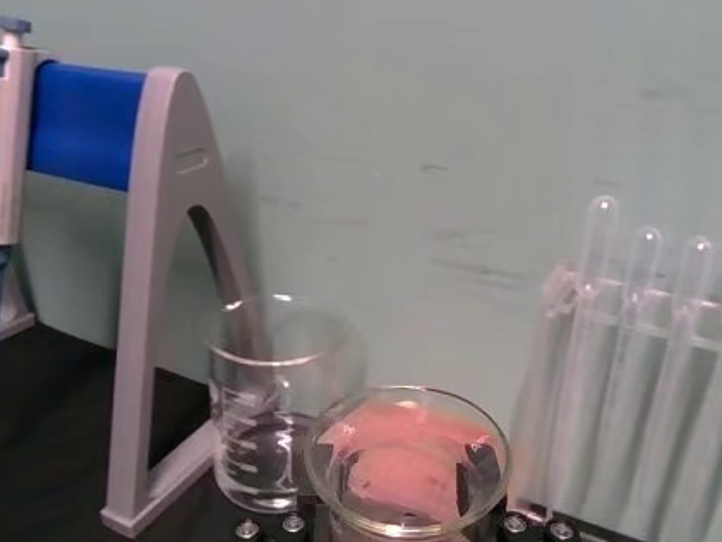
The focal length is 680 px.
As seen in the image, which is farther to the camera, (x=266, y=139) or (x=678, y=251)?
(x=266, y=139)

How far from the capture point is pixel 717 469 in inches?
15.27

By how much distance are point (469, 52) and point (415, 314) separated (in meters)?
0.172

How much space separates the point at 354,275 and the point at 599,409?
0.180 metres

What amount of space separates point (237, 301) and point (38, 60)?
19.6cm

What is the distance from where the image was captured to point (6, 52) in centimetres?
39.0

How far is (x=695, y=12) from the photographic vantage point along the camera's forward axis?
31.7cm

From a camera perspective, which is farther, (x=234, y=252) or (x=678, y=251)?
(x=234, y=252)

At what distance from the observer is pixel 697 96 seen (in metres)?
0.329

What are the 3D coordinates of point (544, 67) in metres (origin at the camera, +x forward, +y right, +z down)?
(0.360, 0.099, -0.110)

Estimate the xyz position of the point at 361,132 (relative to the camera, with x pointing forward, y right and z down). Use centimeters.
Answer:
(42.8, 0.0, -8.8)

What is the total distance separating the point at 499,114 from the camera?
0.381 meters

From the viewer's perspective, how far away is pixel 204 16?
455mm

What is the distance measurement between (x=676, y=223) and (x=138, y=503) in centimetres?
35.3

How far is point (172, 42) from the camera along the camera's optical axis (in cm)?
47.5

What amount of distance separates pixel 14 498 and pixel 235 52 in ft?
1.075

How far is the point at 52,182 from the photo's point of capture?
0.590 m

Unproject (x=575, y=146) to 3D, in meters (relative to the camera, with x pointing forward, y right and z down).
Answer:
(0.367, 0.117, -0.068)

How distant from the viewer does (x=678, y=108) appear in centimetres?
33.5

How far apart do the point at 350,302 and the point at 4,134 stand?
0.242m
